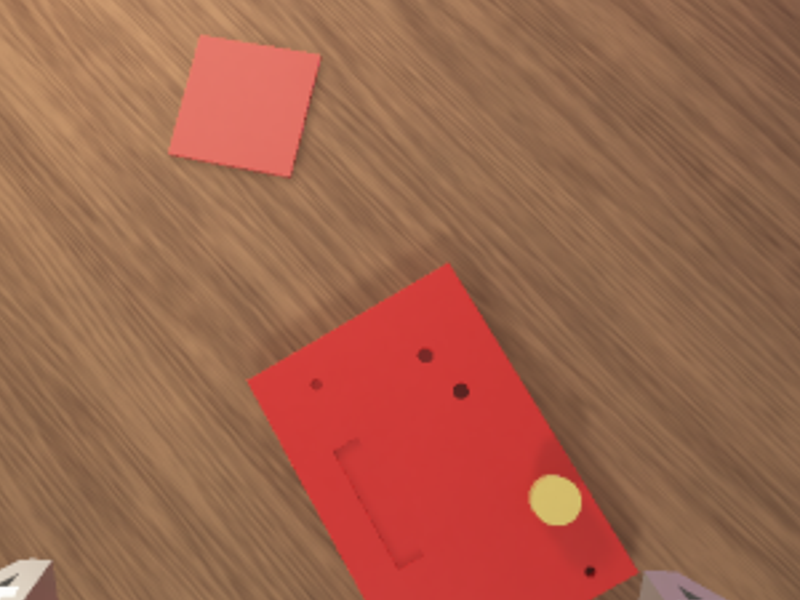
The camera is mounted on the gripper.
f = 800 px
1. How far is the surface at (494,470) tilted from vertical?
approximately 90 degrees
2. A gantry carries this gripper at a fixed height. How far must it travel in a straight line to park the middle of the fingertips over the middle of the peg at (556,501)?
approximately 0.07 m
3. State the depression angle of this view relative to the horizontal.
approximately 80 degrees
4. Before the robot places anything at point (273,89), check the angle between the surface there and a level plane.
approximately 0 degrees
